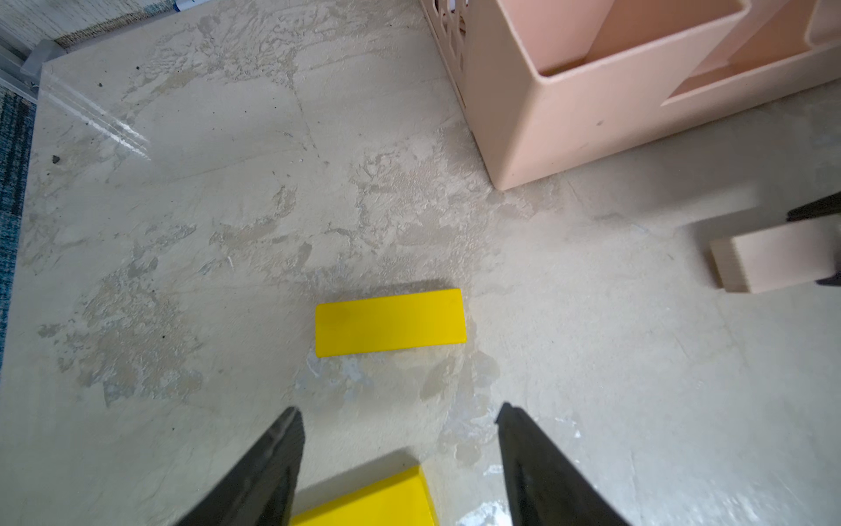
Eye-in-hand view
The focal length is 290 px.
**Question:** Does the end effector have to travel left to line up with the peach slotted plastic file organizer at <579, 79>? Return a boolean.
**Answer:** False

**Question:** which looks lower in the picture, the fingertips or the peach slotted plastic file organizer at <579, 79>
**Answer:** The fingertips

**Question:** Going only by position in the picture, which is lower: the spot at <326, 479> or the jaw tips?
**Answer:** The spot at <326, 479>

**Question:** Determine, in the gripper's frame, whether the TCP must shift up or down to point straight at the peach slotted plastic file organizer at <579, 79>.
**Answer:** up

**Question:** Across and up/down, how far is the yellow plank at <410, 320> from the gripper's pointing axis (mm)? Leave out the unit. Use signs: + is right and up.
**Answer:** -1, -22

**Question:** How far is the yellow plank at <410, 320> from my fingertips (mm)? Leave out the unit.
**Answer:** 80

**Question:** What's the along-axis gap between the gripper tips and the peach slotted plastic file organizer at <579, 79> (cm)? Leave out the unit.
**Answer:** 7.0

